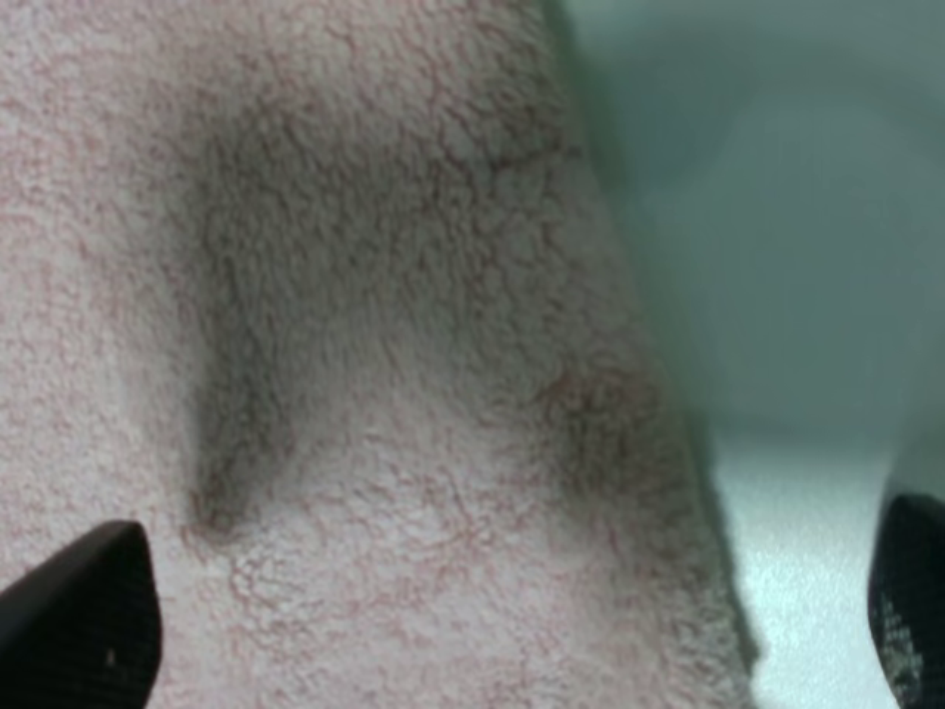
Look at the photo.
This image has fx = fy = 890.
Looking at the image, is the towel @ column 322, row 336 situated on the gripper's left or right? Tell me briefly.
Left, as far as I can tell.
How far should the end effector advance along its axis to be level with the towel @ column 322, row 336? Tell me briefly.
About 0.012 m.
